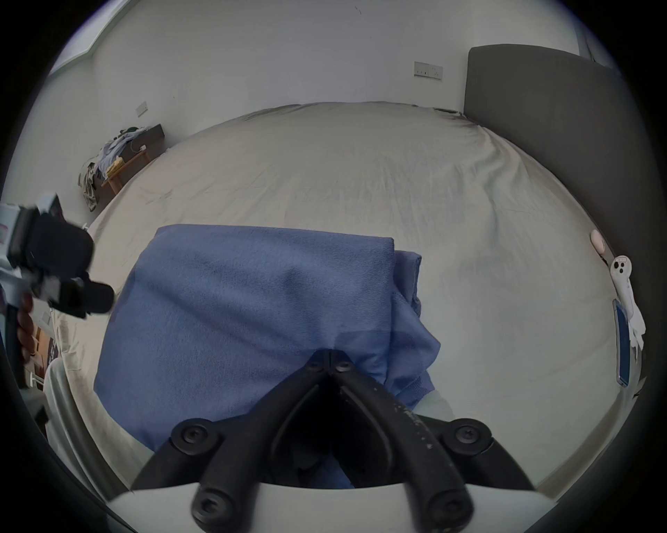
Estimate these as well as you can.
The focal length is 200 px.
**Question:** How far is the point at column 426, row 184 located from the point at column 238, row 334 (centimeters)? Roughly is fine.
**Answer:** 27

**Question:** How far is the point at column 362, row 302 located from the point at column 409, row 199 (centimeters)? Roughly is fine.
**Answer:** 17

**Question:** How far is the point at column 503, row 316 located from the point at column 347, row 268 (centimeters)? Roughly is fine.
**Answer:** 14

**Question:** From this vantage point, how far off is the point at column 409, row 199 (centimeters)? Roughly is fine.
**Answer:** 22

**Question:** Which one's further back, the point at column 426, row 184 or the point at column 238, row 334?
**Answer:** point at column 426, row 184

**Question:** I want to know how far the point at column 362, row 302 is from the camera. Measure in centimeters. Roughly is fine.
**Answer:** 10

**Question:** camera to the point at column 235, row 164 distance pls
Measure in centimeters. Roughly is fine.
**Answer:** 34

